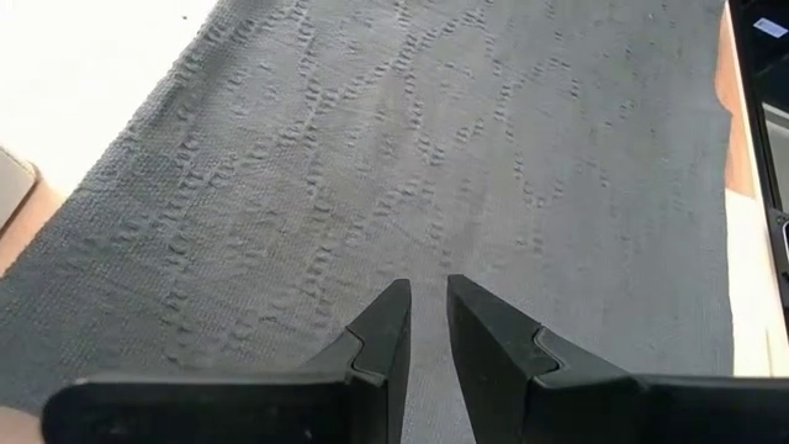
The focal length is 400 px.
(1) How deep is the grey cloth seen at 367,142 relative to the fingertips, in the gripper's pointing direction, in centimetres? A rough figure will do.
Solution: Around 13 centimetres
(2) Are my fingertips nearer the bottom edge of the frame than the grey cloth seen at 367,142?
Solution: Yes
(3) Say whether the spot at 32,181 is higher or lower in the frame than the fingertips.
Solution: Higher
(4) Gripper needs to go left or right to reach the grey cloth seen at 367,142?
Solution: Left
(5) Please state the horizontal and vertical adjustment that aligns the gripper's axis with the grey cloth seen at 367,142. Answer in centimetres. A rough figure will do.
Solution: Left by 3 centimetres, up by 2 centimetres
